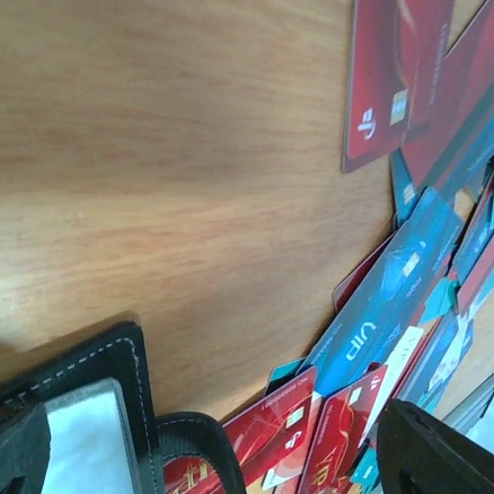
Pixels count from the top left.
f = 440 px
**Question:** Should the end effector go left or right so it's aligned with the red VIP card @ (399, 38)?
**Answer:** Right.

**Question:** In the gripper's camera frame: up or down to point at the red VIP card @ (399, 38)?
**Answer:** Up.

